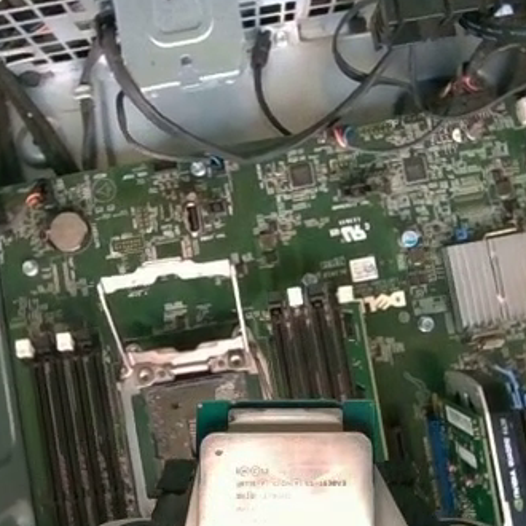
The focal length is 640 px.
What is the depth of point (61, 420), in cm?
31.7
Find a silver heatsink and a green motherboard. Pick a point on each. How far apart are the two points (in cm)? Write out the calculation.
Silver heatsink: pixel (496, 274), depth ~ 31.3 cm
Green motherboard: pixel (372, 262), depth ~ 32.3 cm
Difference in the image plane ~ 6.0 cm
Depth difference = 32.3 - 31.3 = 1.0 cm
Total distance = sqrt(difference in the image plane**2 + depth difference**2) = sqrt(6.0**2 + 1.0**2) = 6.1 cm
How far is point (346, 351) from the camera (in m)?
0.309
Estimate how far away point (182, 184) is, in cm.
32.8
